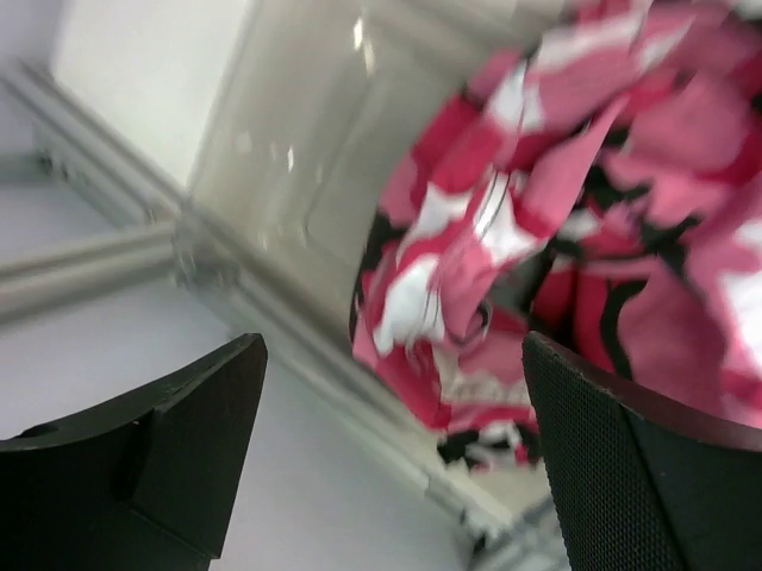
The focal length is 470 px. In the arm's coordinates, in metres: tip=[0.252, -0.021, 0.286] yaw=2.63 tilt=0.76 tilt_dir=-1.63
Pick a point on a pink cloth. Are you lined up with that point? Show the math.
Pink cloth: at (610, 155)
Spot straight below the gripper: (461, 290)
Offset right in the image ≈ 0.064 m
Offset up in the image ≈ 0.067 m
Image right, in the arm's axes = (cos(yaw), sin(yaw)) = (cos(2.63), sin(2.63)) = (-0.872, 0.490)
Image up, in the arm's axes = (-sin(yaw), cos(yaw)) = (-0.490, -0.872)
Move = offset right × image right + offset up × image up = 0.064 × (-0.872, 0.490) + 0.067 × (-0.490, -0.872) = (-0.089, -0.027) m
Goal = tip + move = (0.252, -0.021) + (-0.089, -0.027) = (0.163, -0.048) m
Length of the move = √((-0.089)² + (-0.027)²) = 0.093 m
Lined up (within 0.02 m)? 0.093 ≥ 0.02, so no
